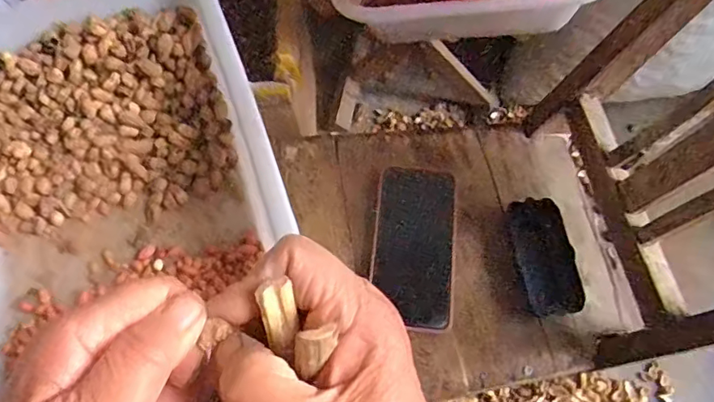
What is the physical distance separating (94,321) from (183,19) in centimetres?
38.7

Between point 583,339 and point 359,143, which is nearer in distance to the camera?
point 583,339

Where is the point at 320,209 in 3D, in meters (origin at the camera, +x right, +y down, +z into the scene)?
(-0.038, 0.009, 0.556)

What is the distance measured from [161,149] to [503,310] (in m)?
0.356

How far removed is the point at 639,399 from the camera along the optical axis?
0.741 meters

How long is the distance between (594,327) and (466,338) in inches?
4.79

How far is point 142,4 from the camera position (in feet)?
1.680

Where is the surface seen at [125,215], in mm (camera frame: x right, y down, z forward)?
(-213, 13, 490)

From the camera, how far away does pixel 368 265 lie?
20.42 inches

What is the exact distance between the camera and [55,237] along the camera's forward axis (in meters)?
0.487

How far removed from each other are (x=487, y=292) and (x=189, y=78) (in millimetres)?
350

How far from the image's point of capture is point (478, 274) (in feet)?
1.704

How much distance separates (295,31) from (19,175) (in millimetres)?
551

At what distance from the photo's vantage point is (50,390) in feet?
0.569

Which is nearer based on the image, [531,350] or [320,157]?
[531,350]

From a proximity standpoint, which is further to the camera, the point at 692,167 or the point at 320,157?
the point at 320,157

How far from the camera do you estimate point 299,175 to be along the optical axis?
1.876ft

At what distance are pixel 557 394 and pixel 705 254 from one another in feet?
1.216

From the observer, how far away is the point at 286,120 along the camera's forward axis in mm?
664

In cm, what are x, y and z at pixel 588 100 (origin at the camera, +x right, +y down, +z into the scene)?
(22.2, -9.7, 51.3)

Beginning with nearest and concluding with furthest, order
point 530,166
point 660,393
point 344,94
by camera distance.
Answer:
point 530,166
point 660,393
point 344,94

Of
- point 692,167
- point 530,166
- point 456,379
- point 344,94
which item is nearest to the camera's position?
point 692,167

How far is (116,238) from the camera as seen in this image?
0.486 meters
